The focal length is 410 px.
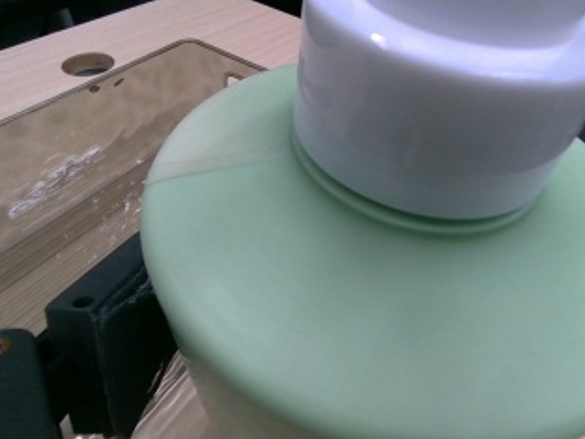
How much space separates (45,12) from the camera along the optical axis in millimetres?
1174

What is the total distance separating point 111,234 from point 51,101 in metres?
0.090

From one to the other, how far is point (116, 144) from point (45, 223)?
0.073 m

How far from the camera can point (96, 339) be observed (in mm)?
72

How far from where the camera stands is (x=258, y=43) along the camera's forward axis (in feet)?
1.590

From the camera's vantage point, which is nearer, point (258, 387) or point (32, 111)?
point (258, 387)

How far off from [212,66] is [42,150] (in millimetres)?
130

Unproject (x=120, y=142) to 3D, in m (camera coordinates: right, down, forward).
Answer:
(-0.128, -0.058, 0.318)

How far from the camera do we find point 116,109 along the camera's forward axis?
30.1 centimetres

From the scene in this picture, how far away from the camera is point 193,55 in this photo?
12.60 inches

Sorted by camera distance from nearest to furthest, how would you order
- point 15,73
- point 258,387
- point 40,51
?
point 258,387, point 15,73, point 40,51

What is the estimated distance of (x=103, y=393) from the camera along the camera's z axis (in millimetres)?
75

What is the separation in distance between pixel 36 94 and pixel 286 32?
27.9 cm

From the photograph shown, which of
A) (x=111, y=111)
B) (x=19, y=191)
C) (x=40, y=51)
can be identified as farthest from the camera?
(x=40, y=51)

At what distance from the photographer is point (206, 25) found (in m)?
0.513

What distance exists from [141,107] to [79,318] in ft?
0.903

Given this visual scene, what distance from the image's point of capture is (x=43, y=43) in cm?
46.8

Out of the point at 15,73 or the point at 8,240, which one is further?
the point at 15,73

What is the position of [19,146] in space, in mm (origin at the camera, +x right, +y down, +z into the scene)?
(-163, -44, 260)

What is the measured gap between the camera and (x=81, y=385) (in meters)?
0.077

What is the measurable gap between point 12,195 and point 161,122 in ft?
0.383

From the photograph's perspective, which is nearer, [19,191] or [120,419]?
[120,419]

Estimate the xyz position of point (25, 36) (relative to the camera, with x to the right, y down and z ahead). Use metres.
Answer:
(-0.759, -0.524, 1.235)
